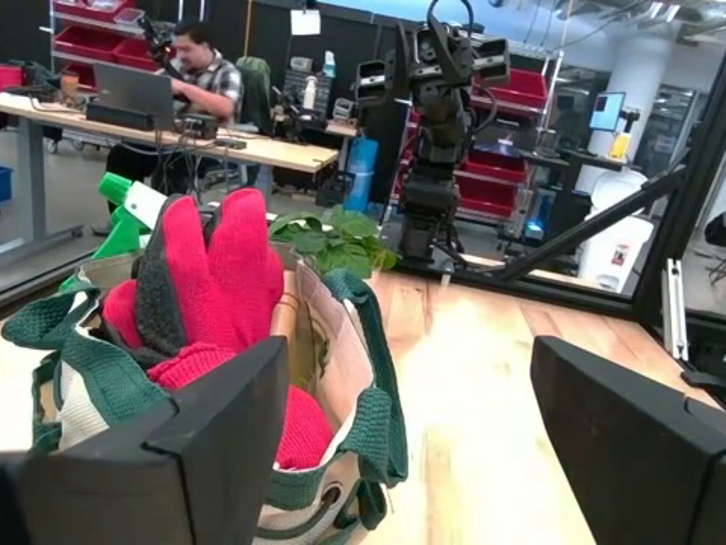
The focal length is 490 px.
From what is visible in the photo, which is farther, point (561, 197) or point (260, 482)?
point (561, 197)

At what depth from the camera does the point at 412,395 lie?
0.443 meters

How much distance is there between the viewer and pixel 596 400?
0.262 feet

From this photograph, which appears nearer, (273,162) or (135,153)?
(273,162)

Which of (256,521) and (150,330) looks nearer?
(256,521)

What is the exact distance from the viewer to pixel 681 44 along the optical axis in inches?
153.67

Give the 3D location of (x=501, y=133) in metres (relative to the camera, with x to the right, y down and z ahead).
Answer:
(1.230, -1.228, 4.338)

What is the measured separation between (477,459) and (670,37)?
475.6cm

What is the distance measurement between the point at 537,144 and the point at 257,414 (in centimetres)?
453.6

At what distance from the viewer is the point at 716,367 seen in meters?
0.735

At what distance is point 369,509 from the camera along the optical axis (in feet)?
0.599

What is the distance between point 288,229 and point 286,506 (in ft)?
1.137

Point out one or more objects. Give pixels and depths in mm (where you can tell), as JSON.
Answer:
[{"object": "person", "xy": [204, 68]}, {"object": "desk", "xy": [65, 117], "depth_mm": 2088}]

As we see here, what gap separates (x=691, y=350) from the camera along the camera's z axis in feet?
2.407

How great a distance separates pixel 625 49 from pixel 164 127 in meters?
3.799

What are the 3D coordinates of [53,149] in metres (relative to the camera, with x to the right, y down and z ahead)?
(-2.594, -1.033, 4.120)

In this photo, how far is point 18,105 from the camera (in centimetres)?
213.6

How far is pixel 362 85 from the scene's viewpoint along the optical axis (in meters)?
0.606
